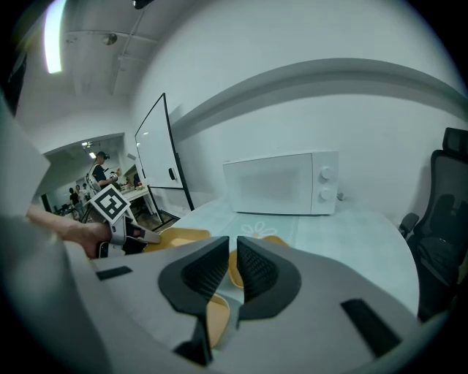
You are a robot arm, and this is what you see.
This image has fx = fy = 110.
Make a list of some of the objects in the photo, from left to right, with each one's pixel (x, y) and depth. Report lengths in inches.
- whiteboard: [153, 141]; 39.9 in
- yellow plastic tray: [171, 237]; 11.0 in
- white microwave oven: [301, 182]; 14.4 in

